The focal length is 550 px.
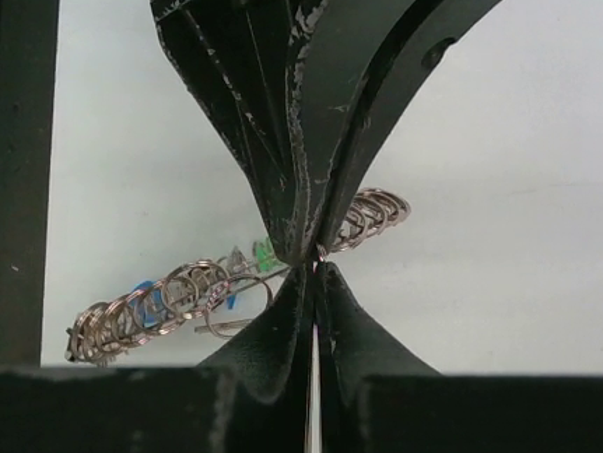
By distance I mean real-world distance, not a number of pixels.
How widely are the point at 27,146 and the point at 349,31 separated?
12.23 inches

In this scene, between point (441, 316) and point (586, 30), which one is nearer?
point (441, 316)

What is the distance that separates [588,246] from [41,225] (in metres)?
0.47

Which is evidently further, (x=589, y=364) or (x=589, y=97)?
(x=589, y=97)

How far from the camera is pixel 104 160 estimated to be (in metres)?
0.36

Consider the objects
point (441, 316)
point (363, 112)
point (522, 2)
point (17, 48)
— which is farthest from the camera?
point (522, 2)

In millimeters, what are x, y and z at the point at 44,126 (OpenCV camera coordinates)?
(-164, -64, 350)

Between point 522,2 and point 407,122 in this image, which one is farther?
point 522,2

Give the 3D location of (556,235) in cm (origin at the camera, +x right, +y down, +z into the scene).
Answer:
(23.7, 0.8, 50.1)

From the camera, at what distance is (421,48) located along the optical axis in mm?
109

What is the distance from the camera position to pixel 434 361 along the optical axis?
43.0 cm

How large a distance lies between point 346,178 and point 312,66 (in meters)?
0.04

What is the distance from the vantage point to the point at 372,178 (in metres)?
0.44

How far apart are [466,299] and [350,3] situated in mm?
400

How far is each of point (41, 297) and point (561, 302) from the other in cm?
42.6

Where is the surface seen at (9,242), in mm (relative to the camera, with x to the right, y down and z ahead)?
(-176, 9, 334)

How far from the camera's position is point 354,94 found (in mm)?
115

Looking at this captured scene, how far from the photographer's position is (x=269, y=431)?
47 mm

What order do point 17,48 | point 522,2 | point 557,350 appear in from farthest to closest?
point 522,2, point 557,350, point 17,48

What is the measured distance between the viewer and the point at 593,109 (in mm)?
543

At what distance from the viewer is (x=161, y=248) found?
1.199 ft

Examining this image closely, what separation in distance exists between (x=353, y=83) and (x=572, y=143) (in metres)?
0.49

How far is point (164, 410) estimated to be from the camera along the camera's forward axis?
3.4 centimetres
